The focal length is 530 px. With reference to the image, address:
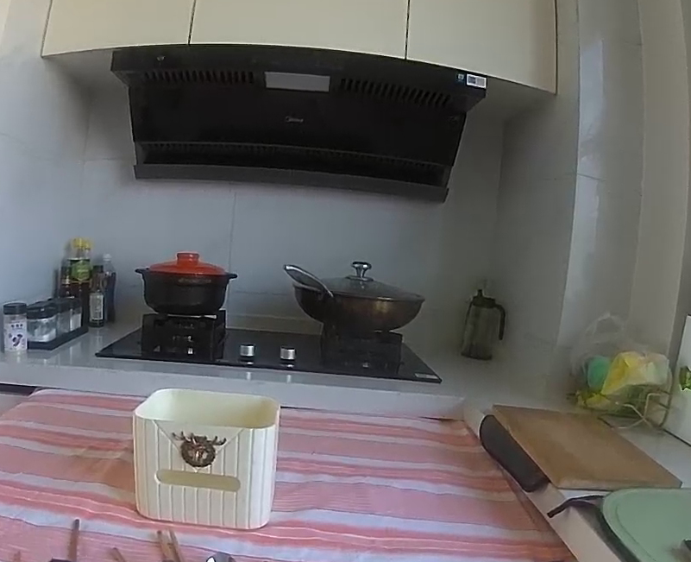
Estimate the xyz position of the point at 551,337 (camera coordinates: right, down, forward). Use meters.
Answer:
(0.473, 0.111, 1.149)

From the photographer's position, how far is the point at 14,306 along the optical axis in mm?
987

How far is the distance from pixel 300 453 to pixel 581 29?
1.135 metres

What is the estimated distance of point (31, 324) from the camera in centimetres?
104.7

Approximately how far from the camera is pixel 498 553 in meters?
0.537

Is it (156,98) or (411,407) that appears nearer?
(411,407)

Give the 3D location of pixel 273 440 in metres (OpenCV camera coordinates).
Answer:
(-0.079, 0.173, 0.555)

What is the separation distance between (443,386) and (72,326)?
0.919m

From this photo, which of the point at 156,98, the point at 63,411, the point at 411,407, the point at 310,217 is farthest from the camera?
the point at 310,217

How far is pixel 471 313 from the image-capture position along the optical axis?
58.82 inches

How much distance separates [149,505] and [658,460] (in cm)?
79.8

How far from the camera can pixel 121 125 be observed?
4.853 ft

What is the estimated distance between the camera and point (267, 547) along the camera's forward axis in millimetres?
507

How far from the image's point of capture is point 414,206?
5.171 ft

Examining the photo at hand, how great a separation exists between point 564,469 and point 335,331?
0.696m

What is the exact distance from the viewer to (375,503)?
63.2cm

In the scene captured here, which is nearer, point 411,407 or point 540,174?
point 411,407

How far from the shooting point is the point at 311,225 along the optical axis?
155.4cm

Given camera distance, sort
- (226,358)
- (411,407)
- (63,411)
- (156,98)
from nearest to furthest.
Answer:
(63,411) → (411,407) → (226,358) → (156,98)

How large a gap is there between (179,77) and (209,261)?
0.557 m

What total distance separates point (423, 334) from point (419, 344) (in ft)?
0.127

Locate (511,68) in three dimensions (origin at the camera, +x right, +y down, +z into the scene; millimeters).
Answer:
(404, -540, 1195)
